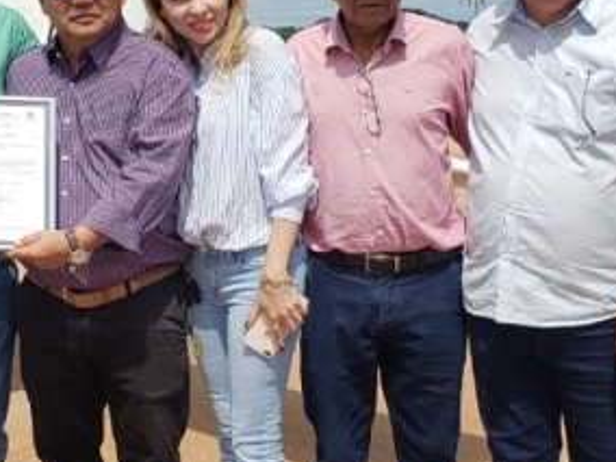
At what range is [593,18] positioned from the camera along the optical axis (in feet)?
11.8

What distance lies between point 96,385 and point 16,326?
28cm

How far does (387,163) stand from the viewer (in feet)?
12.0

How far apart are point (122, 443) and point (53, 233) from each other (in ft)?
2.29

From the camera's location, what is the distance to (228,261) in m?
3.64

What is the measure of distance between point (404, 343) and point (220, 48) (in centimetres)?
94

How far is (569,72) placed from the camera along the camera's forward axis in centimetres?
358

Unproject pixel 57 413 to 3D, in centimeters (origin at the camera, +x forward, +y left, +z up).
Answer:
(371, 70, -51)

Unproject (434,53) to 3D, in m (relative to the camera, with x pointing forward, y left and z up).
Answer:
(3.73, -0.33, 0.48)

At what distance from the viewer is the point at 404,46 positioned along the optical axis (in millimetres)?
3707

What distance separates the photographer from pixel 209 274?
3.67 metres

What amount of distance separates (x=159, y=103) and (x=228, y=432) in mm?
940

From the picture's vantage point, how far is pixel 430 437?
381 centimetres

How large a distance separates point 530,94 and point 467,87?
0.22 metres

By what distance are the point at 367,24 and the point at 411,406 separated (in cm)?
105

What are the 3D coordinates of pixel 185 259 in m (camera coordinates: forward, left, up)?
(3.69, 0.34, -0.08)

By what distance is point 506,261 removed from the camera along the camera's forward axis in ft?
11.9

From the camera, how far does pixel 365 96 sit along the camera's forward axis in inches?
145
